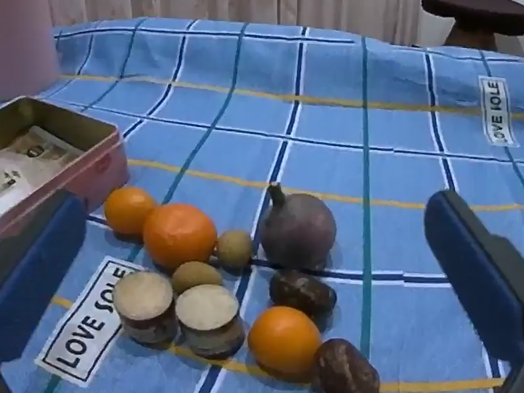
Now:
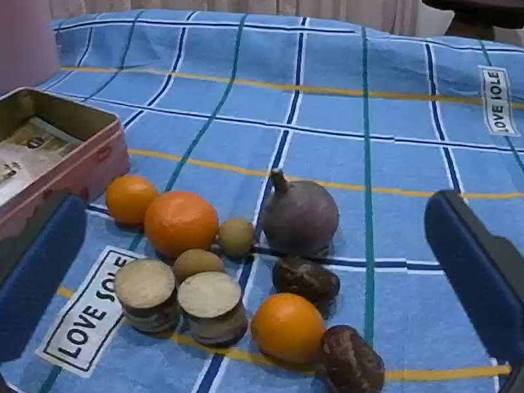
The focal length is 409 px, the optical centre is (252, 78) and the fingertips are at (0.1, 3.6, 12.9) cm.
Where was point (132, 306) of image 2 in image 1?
[131, 318]
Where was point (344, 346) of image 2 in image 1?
[340, 359]
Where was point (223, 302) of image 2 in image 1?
[220, 315]
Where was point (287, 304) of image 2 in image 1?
[285, 317]
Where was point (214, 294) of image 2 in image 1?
[212, 306]
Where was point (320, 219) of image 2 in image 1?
[318, 232]
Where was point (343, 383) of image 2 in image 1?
out of view
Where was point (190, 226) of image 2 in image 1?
[189, 238]
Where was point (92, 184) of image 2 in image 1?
[92, 195]
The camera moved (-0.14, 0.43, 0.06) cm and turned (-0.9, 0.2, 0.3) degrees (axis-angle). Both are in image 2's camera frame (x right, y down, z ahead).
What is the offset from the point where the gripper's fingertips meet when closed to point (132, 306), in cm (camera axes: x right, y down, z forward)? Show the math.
Same point in image 1: (131, 318)
Lens distortion: too large to triangulate
Estimated depth ≈ 17.7 cm
Right of the camera ≈ -6.1 cm
Down from the camera ≈ 11.5 cm
Offset = (right, down, depth) - fingertips = (-6.1, 11.5, 17.7) - (0.1, 3.6, 12.9) = (-6.2, 7.9, 4.8) cm
Is that point where the fingertips would close? no
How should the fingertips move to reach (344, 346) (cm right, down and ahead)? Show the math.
Same point in image 1: (340, 359)
Lens distortion: too large to triangulate
Estimated depth ≈ 15.1 cm
Right of the camera ≈ 4.1 cm
Down from the camera ≈ 12.0 cm
Offset = (right, down, depth) - fingertips = (4.1, 12.0, 15.1) - (0.1, 3.6, 12.9) = (4.0, 8.4, 2.2) cm
Is that point where the fingertips would close? no
